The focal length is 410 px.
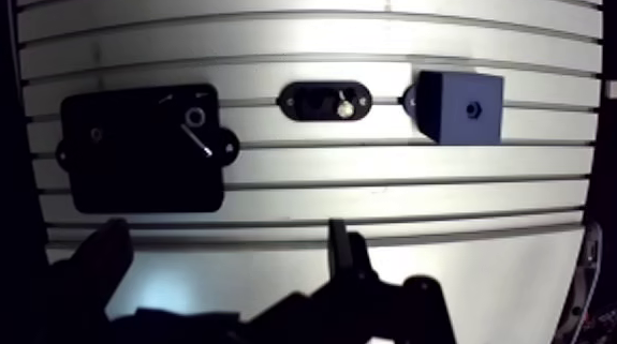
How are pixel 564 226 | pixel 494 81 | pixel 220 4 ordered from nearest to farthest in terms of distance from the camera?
pixel 494 81, pixel 220 4, pixel 564 226

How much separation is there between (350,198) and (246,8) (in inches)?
10.06

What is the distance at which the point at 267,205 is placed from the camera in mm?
495

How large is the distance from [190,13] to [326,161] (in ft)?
0.77

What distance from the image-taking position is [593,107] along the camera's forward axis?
1.601 feet

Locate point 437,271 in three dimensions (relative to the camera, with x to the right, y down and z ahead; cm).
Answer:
(17.4, 13.3, 52.4)

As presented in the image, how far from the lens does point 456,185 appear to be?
0.50 m

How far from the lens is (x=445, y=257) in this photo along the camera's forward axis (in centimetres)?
51.8

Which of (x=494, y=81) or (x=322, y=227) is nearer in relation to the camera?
(x=494, y=81)

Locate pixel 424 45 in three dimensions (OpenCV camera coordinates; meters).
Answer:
(0.135, -0.148, 0.450)

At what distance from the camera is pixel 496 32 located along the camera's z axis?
44.8cm

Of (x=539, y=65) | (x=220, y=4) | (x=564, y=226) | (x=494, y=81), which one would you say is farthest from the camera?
(x=564, y=226)

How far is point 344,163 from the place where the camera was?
48.6 centimetres

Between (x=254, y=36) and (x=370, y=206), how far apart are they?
244 mm

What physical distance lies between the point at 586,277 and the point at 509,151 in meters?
0.28

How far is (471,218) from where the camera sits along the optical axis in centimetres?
51.8

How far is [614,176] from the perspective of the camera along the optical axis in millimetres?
1584

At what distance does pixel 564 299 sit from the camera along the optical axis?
559mm

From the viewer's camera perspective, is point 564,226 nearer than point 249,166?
No

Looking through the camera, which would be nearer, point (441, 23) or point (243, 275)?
point (441, 23)

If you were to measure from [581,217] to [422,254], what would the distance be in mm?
274

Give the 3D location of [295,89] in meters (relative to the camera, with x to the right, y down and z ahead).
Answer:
(-0.014, -0.091, 0.450)

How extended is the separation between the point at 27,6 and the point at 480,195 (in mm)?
644
